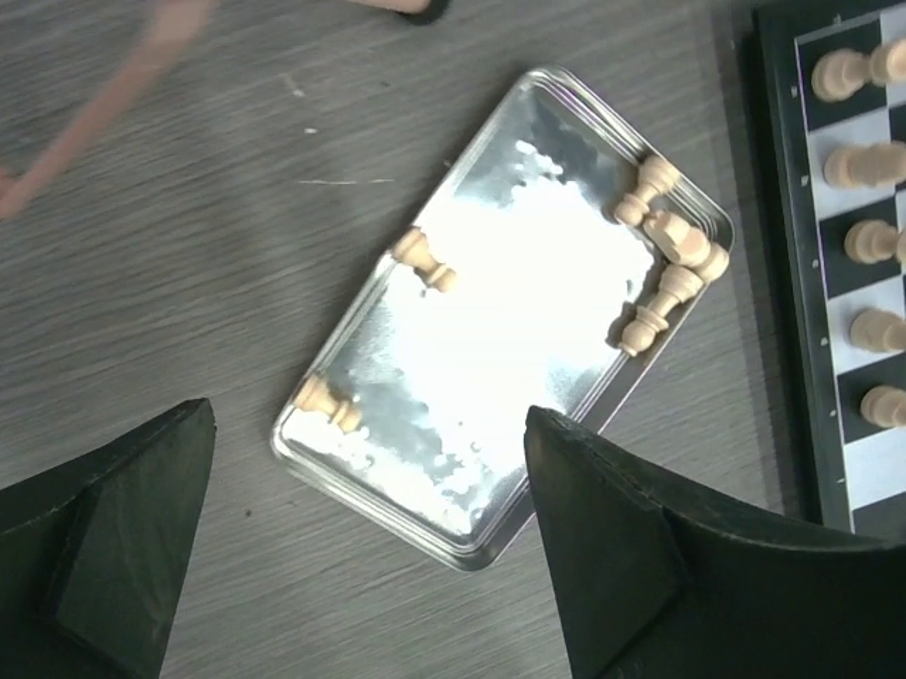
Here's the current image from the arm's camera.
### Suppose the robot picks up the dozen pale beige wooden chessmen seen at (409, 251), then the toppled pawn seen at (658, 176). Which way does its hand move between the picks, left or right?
Right

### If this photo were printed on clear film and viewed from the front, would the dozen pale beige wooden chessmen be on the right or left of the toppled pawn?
Left

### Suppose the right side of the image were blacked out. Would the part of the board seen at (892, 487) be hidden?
Yes

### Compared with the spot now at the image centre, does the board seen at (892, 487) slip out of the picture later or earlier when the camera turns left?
Earlier

